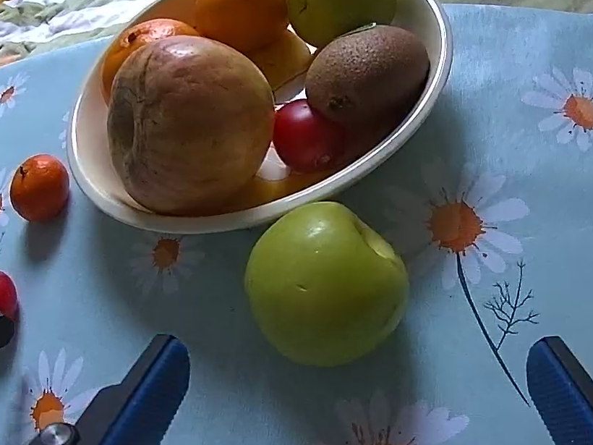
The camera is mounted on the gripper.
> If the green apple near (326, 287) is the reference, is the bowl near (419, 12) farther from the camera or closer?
farther
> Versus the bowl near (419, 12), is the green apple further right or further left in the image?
left
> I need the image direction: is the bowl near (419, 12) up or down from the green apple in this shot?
up
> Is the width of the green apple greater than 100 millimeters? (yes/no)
no
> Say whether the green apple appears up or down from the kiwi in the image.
down
